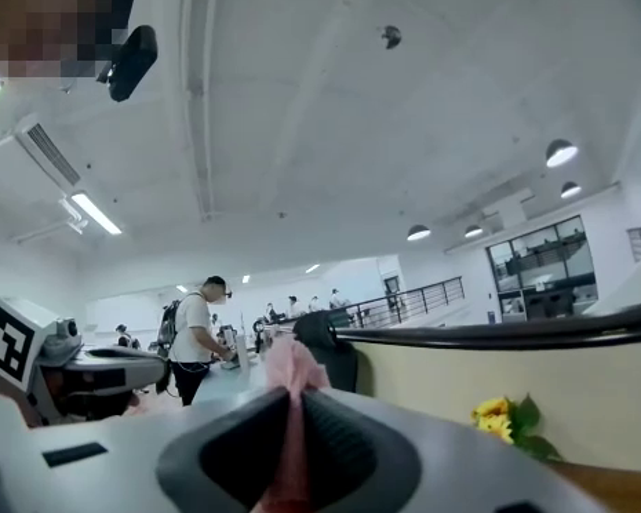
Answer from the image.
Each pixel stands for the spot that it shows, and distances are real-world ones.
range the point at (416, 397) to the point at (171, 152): 3.379 m
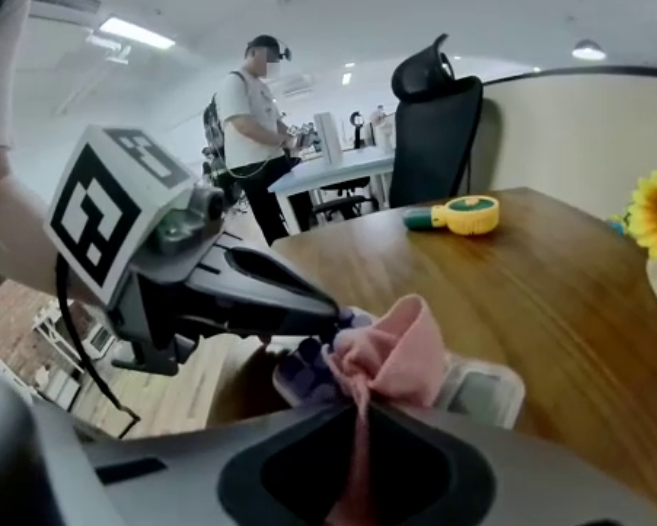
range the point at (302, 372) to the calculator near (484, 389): 0.118 m
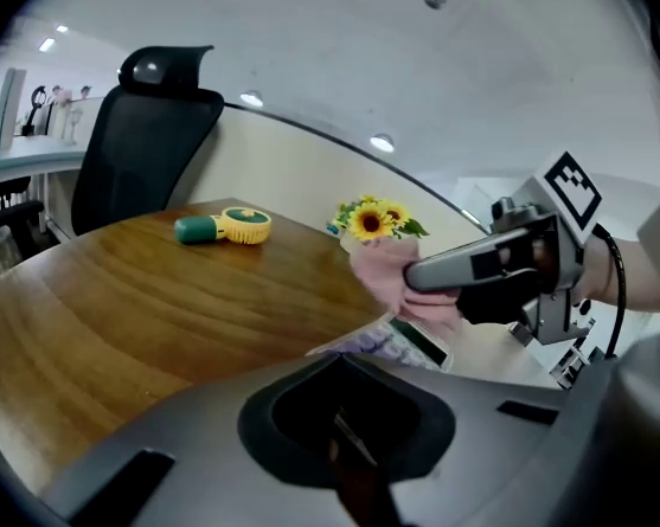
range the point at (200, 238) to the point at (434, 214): 0.627 m
